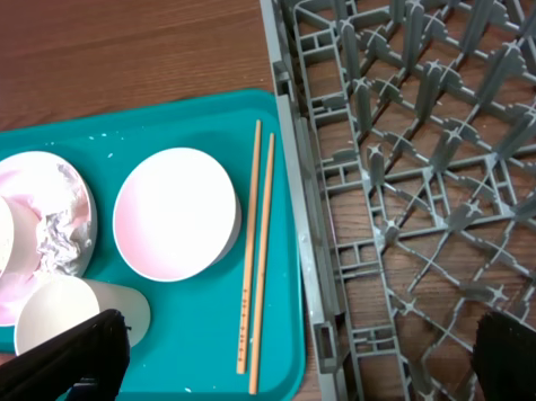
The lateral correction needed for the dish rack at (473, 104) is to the right.
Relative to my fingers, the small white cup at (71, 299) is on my left.
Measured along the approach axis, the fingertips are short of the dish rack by 265 mm.
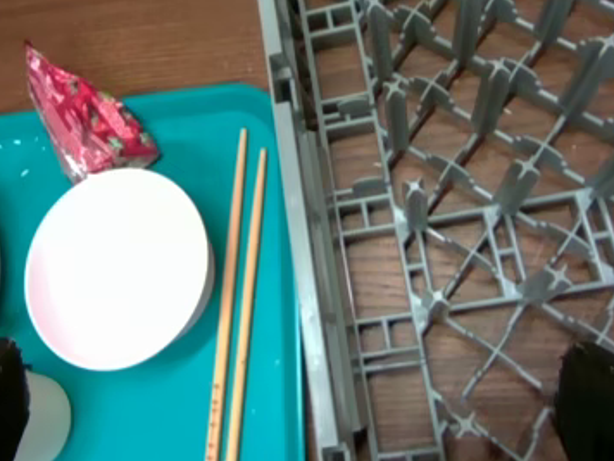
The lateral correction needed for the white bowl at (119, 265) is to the left.
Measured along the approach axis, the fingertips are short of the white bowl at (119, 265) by 240 mm.
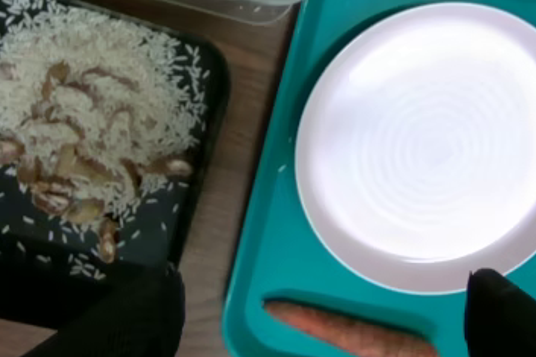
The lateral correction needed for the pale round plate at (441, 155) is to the right.
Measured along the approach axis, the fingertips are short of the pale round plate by 202 mm.
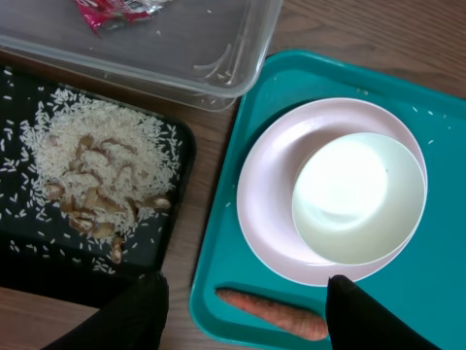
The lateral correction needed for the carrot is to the right.
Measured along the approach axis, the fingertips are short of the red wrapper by 185 mm.
